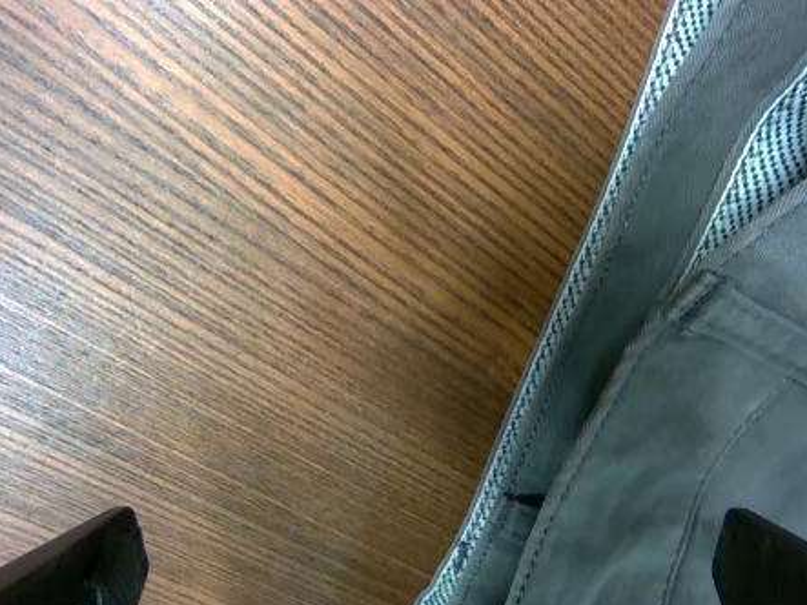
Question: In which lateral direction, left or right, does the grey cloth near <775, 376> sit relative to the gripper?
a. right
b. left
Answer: a. right

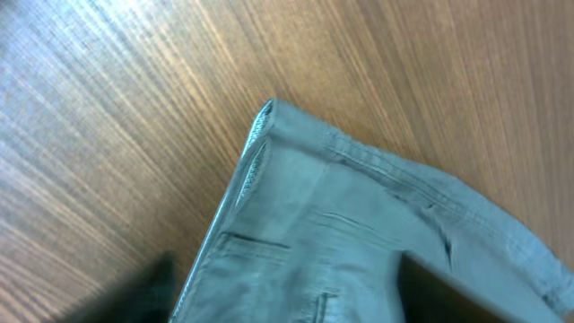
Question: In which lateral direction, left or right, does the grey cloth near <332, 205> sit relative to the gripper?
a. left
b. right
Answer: b. right

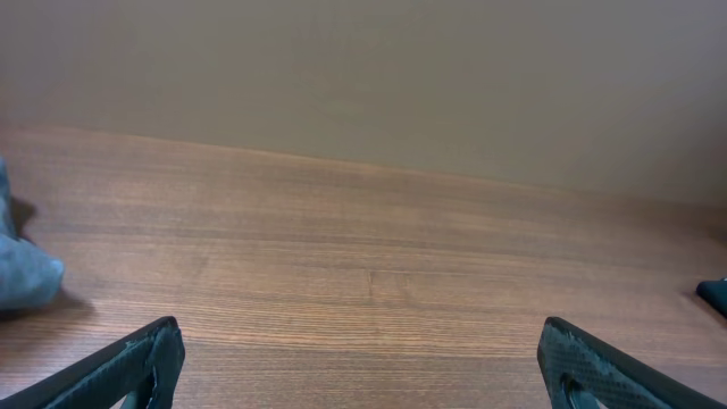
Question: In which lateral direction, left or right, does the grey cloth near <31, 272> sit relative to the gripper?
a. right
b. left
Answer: b. left

